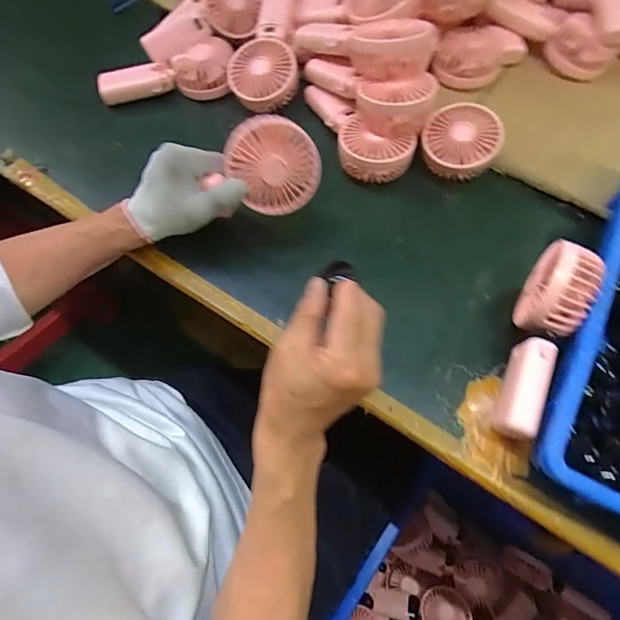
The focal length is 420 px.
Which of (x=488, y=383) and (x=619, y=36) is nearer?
(x=488, y=383)

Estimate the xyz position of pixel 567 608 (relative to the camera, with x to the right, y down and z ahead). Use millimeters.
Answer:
(468, 539, 765)

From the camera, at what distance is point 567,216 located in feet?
1.571

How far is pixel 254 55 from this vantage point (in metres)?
0.539

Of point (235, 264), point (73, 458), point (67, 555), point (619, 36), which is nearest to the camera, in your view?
point (67, 555)

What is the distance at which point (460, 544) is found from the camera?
0.833 meters

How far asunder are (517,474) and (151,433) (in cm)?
35.2

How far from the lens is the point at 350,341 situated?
27.4cm

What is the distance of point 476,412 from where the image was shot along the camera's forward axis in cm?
38.7

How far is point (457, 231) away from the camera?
0.477 meters

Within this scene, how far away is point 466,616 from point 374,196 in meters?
0.758

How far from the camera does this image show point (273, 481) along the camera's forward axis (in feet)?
0.978

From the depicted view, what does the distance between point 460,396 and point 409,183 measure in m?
0.262

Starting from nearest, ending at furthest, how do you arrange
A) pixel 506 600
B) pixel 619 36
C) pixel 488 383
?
pixel 488 383, pixel 619 36, pixel 506 600

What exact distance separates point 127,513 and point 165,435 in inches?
4.88

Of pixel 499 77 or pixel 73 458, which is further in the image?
pixel 499 77

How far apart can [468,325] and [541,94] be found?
41.2cm

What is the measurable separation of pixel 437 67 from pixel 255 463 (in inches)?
21.08

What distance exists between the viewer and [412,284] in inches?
17.94

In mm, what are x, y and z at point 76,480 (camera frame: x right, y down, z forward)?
(-157, 115, 285)

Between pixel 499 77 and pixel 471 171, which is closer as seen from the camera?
pixel 471 171

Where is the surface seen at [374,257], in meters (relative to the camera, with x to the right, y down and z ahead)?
(0.072, -0.059, 0.463)

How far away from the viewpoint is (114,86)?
54.3cm
